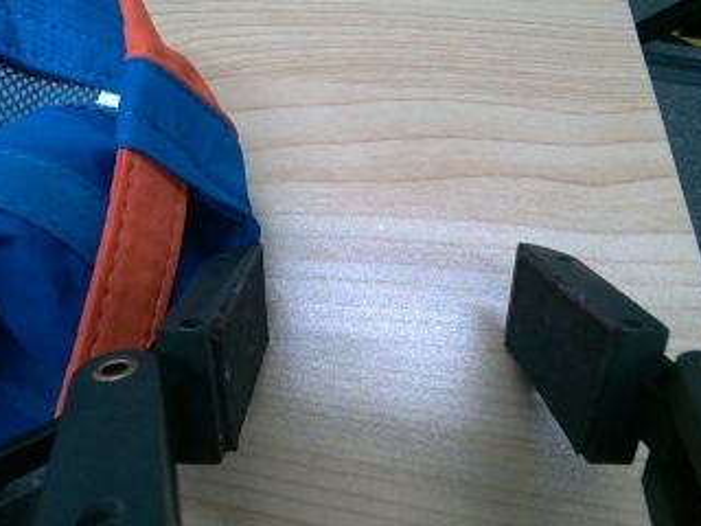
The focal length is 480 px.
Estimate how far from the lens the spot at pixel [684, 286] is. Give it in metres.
It's about 0.116 metres away.

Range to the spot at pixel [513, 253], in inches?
It's about 4.8 inches away.

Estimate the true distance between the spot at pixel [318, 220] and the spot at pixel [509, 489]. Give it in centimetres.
It comes to 7.6 centimetres.

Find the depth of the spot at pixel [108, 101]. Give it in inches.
About 5.4 inches.

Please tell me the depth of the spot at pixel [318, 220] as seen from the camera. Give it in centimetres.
About 12.5 centimetres.

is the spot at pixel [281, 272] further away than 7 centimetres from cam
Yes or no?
yes

